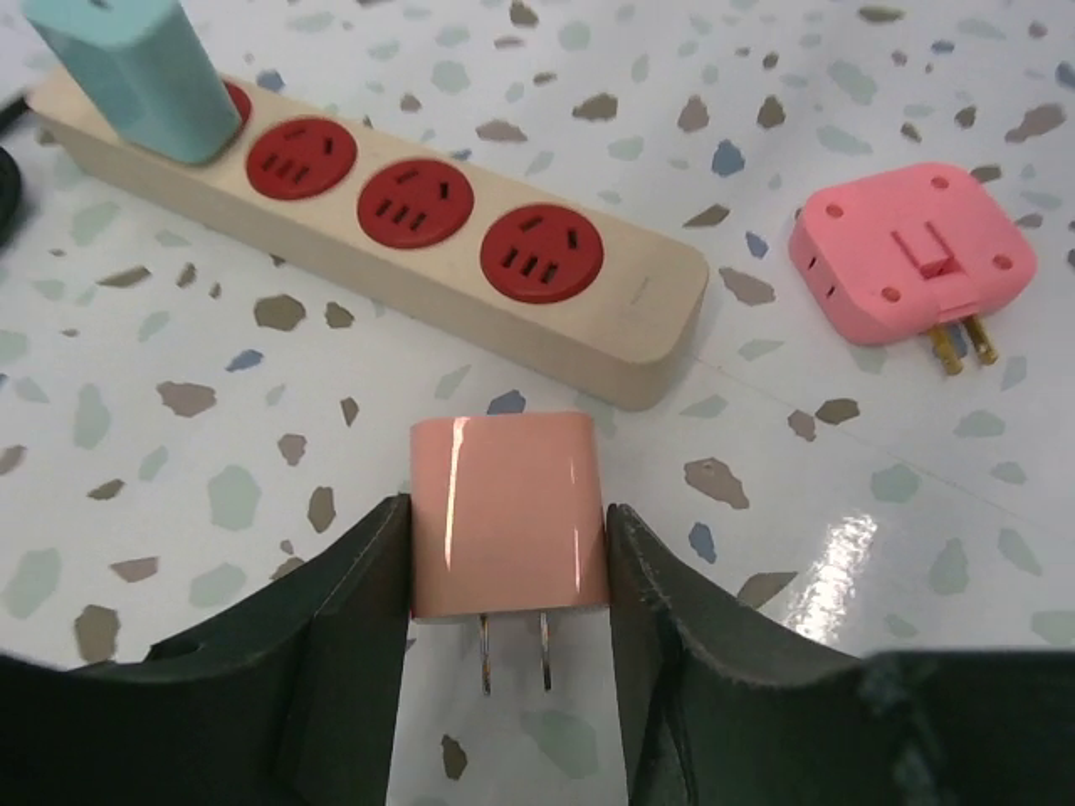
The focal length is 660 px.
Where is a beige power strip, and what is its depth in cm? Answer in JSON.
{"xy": [613, 340], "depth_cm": 18.4}
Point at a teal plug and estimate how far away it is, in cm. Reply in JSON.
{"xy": [136, 57], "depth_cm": 17.9}
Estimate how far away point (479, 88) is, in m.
0.271
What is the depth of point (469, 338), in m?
0.214
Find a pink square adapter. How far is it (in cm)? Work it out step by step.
Position in the image: (904, 252)
Endpoints: (796, 220), (1018, 291)
Apparent size = sqrt((1018 - 796)^2 + (291 - 220)^2) = 233 px
Physical size: about 7.2 cm
Distance from the camera = focal length * physical size / apparent size = 660 * 7.2 / 233 = 20.4 cm
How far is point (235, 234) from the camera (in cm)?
23.4
